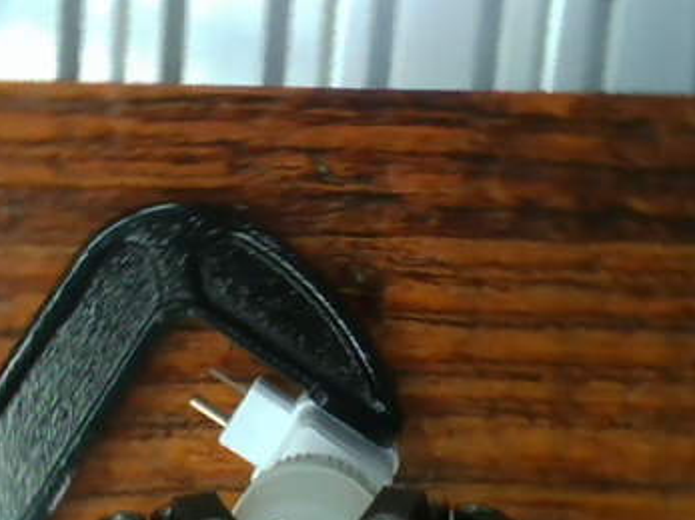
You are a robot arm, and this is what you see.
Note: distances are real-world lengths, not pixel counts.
A straight line from pixel [383, 227] to pixel [55, 305] would be 0.129 metres long.
A straight line from pixel [43, 515] to pixel [219, 225] would be 0.136 metres long.
A straight line from pixel [181, 161] to pixel [415, 209] would be 0.092 metres long.
The camera's distance to pixel [415, 209] comes out to 0.346 metres.
Measured from the camera, pixel [55, 305] is 0.343 metres away.
